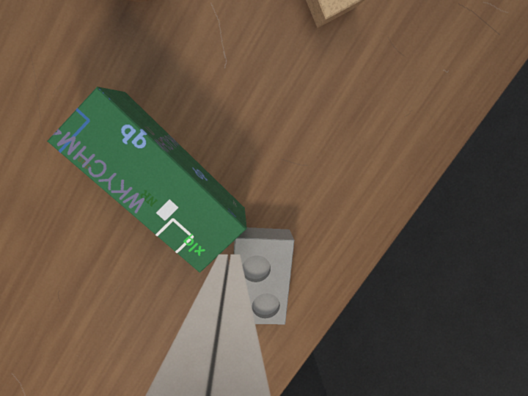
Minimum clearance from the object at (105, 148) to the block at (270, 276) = 0.6 cm
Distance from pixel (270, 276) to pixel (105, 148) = 13.5 cm
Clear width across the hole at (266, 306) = 2.0 cm
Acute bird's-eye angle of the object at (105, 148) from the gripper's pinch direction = 46 deg
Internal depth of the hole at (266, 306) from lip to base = 0.5 cm
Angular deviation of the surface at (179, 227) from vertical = 90 deg
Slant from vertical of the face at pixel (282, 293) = 90 deg
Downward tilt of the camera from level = 75 deg
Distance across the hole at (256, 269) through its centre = 2.0 cm
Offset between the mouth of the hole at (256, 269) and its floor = 0.5 cm
